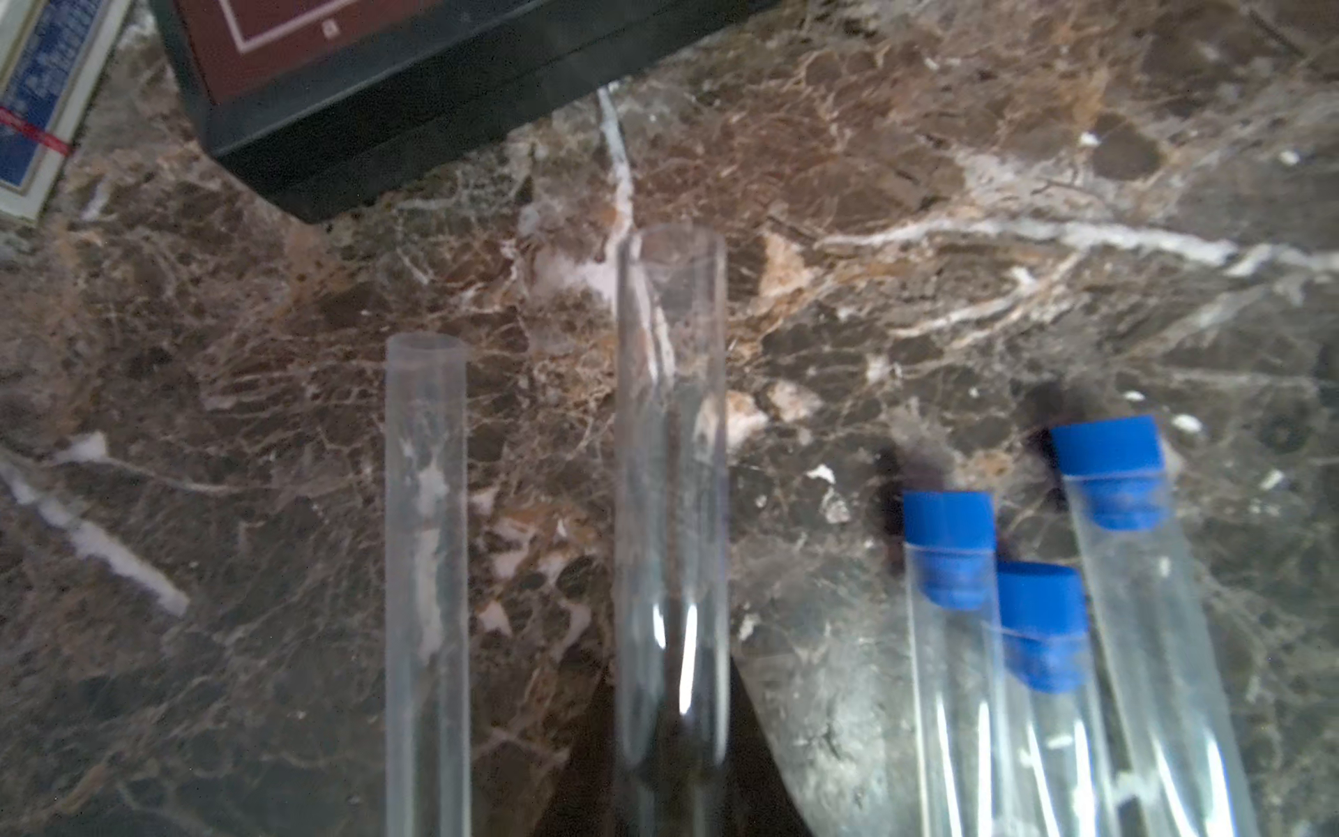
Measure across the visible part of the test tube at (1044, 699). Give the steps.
Real size: about 1.9 cm
Endpoints: (1005, 701), (1098, 697)
Apparent size = sqrt((1098 - 1005)^2 + (701 - 697)^2) = 93 px
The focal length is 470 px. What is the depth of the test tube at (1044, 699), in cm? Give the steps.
Depth = focal length * real size / apparent size = 470 * 1.9 / 93 = 9.6 cm
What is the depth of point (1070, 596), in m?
0.087
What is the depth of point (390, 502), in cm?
10.2
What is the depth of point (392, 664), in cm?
9.8
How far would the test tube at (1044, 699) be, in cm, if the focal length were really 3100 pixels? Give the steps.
Depth = focal length * real size / apparent size = 3100 * 1.9 / 93 = 63.3 cm
